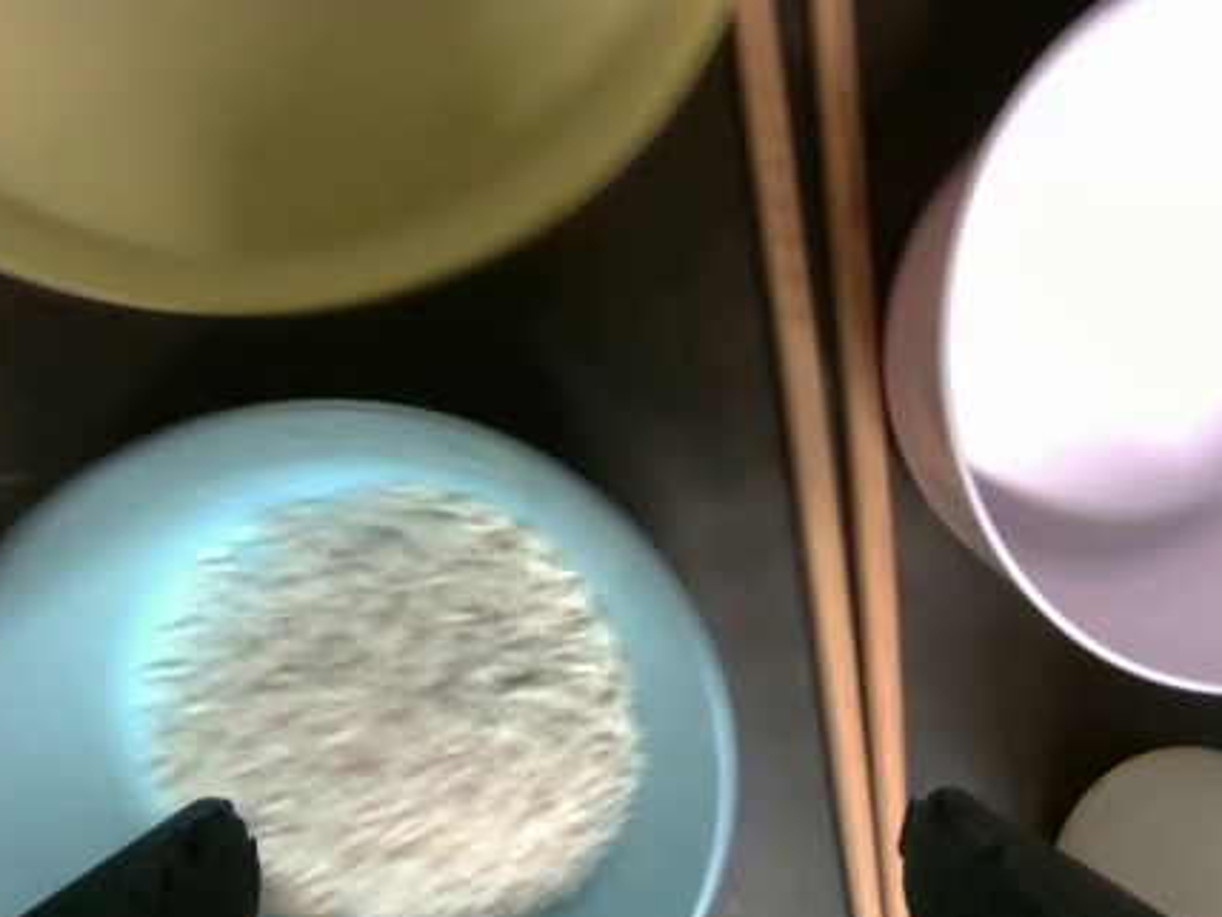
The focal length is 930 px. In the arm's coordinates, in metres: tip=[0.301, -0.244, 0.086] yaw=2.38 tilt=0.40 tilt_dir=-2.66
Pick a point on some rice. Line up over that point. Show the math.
Rice: pixel (395, 684)
Where the gripper would land: (505, 654)
Gap right in the image ~ -0.021 m
Gap up in the image ~ -0.004 m
Image right, in the arm's axes = (cos(yaw), sin(yaw)) = (cos(2.38), sin(2.38)) = (-0.724, 0.690)
Image up, in the arm's axes = (-sin(yaw), cos(yaw)) = (-0.690, -0.724)
Move = gap right * image right + gap up * image up = -0.021 * (-0.724, 0.690) + (-0.004) * (-0.690, -0.724) = (0.018, -0.012) m
New position = tip + move = (0.301, -0.244) + (0.018, -0.012) = (0.319, -0.256) m
Distance to move = sqrt(0.018**2 + (-0.012)**2) = 0.022 m
Already lined up (within 0.02 m)? 0.022 >= 0.02, so no
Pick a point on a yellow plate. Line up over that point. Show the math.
Yellow plate: pixel (178, 155)
Where the gripper would land: (505, 654)
Gap right in the image ~ -0.059 m
Gap up in the image ~ 0.093 m
Image right, in the arm's axes = (cos(yaw), sin(yaw)) = (cos(2.38), sin(2.38)) = (-0.724, 0.690)
Image up, in the arm's axes = (-sin(yaw), cos(yaw)) = (-0.690, -0.724)
Move = gap right * image right + gap up * image up = -0.059 * (-0.724, 0.690) + 0.093 * (-0.690, -0.724) = (-0.021, -0.108) m
New position = tip + move = (0.301, -0.244) + (-0.021, -0.108) = (0.280, -0.352) m
Distance to move = sqrt((-0.021)**2 + (-0.108)**2) = 0.110 m
Already lined up (within 0.02 m)? 0.110 >= 0.02, so no
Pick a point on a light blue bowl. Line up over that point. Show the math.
Light blue bowl: pixel (27, 795)
Where the gripper would land: (505, 654)
Gap right in the image ~ -0.083 m
Gap up in the image ~ -0.021 m
Image right, in the arm's axes = (cos(yaw), sin(yaw)) = (cos(2.38), sin(2.38)) = (-0.724, 0.690)
Image up, in the arm's axes = (-sin(yaw), cos(yaw)) = (-0.690, -0.724)
Move = gap right * image right + gap up * image up = -0.083 * (-0.724, 0.690) + (-0.021) * (-0.690, -0.724) = (0.075, -0.042) m
New position = tip + move = (0.301, -0.244) + (0.075, -0.042) = (0.376, -0.286) m
Distance to move = sqrt(0.075**2 + (-0.042)**2) = 0.086 m
Already lined up (within 0.02 m)? 0.086 >= 0.02, so no
